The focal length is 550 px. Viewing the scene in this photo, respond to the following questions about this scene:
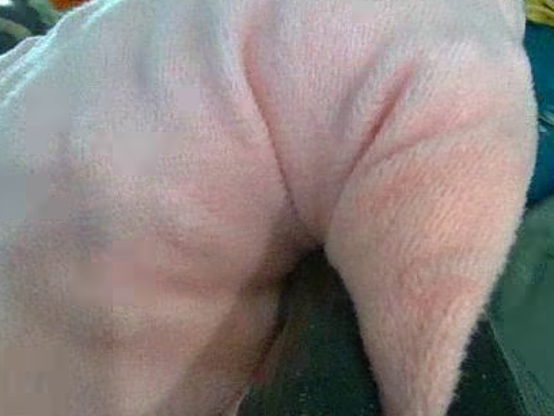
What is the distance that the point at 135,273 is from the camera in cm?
8.3

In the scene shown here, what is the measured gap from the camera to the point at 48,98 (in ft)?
0.319

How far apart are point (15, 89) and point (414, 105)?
73mm

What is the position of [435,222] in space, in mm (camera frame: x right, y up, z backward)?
(18, -2, -62)

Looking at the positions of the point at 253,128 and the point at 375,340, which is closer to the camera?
the point at 375,340

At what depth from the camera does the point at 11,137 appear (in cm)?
9.7

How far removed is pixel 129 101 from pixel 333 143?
34 millimetres

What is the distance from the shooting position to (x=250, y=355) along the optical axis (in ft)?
0.285

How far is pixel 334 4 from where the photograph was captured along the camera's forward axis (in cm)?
8.2

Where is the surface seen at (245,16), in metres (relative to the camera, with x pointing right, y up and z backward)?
(-0.005, 0.030, -0.088)

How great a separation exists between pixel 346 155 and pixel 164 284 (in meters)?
0.033

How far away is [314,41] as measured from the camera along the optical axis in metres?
0.081

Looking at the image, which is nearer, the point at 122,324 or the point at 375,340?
the point at 375,340

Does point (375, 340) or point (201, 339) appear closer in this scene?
point (375, 340)

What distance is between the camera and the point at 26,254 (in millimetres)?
87

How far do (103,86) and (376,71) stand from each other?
1.79 inches

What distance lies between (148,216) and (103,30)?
0.039 meters

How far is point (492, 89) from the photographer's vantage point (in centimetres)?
7.3

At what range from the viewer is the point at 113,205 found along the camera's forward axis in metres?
0.085

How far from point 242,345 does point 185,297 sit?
12 millimetres

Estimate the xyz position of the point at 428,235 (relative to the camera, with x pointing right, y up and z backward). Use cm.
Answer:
(1.7, -0.3, -6.1)
